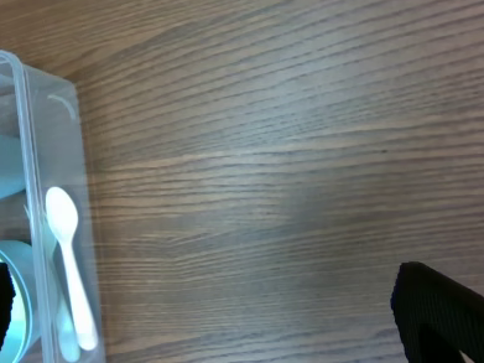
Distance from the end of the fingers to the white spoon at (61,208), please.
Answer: 315 millimeters
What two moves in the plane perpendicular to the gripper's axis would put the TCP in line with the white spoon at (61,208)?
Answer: left 130 millimeters, down 147 millimeters
